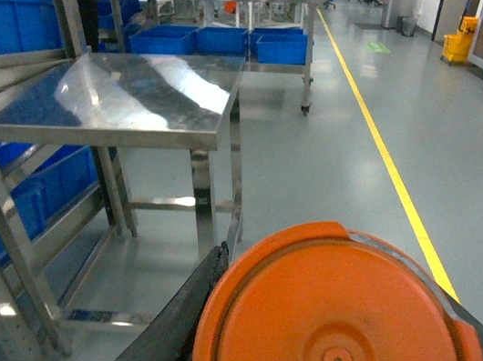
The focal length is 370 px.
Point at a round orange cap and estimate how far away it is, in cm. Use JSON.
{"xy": [335, 312], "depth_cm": 6.4}
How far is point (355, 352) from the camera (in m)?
0.061
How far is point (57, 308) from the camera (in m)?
1.043
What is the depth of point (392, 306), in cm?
6.9
